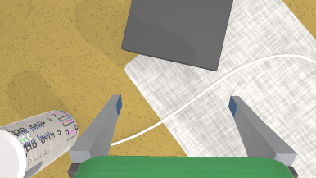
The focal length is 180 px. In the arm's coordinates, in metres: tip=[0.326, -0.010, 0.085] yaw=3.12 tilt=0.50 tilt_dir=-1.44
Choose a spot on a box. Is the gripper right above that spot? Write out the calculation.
Box: at (182, 1)
Going straight down, the gripper lands at: (177, 88)
Offset right in the image: about 0.007 m
Offset up in the image: about 0.123 m
Image right, in the arm's axes = (cos(yaw), sin(yaw)) = (cos(3.12), sin(3.12)) = (-1.000, 0.022)
Image up, in the arm's axes = (-sin(yaw), cos(yaw)) = (-0.022, -1.000)
Move = offset right * image right + offset up * image up = 0.007 * (-1.000, 0.022) + 0.123 * (-0.022, -1.000) = (-0.010, -0.123) m
New position = tip + move = (0.326, -0.010) + (-0.010, -0.123) = (0.316, -0.133) m
Distance to move = sqrt((-0.010)^2 + (-0.123)^2) = 0.123 m
Lined up (within 0.02 m)? 0.123 >= 0.02, so no
